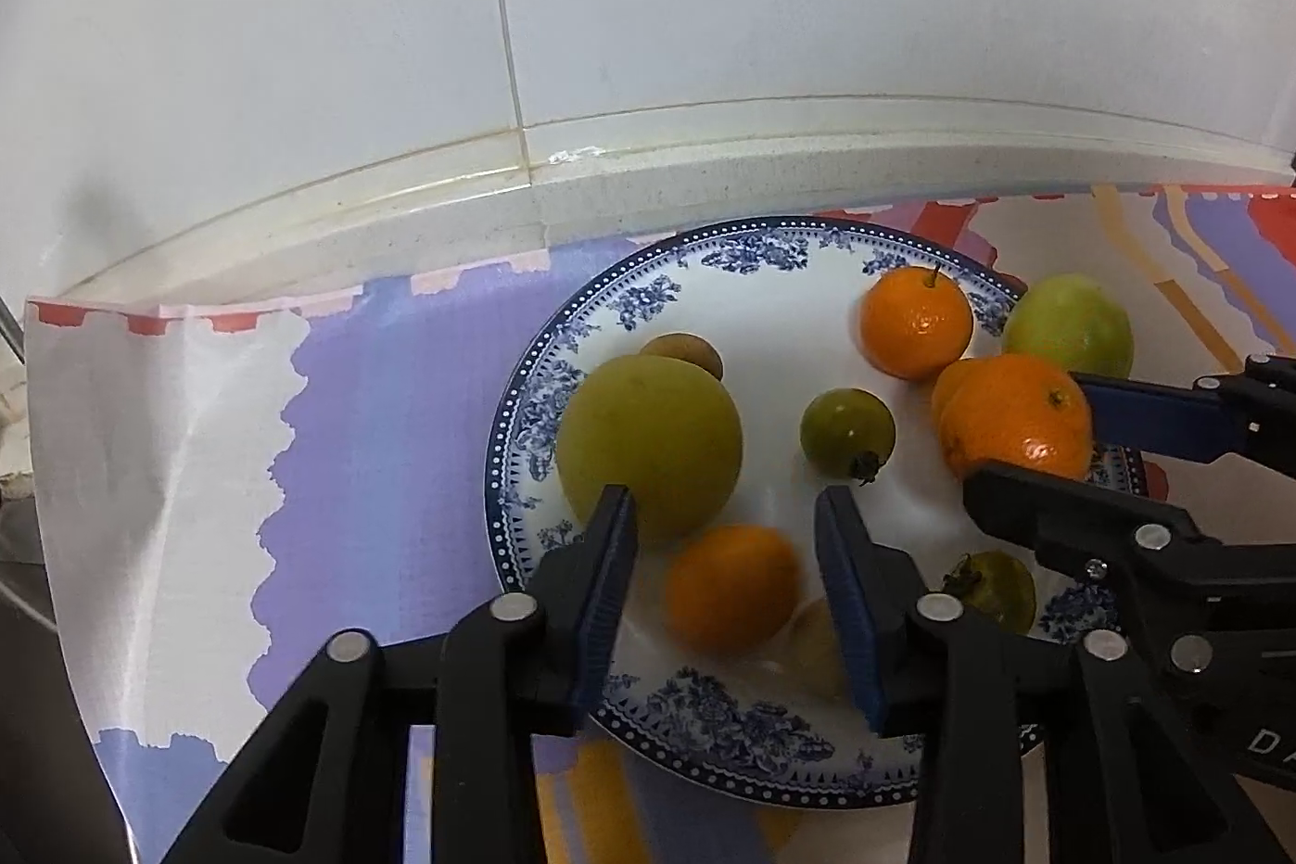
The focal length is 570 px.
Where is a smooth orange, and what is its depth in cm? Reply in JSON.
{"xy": [915, 310], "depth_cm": 18.1}
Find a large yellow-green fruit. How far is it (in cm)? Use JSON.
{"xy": [647, 423], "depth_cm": 13.0}
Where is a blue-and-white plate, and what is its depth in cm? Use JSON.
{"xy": [770, 289], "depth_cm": 22.4}
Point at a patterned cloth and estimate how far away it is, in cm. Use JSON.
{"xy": [256, 481], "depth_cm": 15.9}
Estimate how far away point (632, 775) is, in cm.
11.3
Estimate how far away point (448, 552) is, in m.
0.15
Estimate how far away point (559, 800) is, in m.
0.11
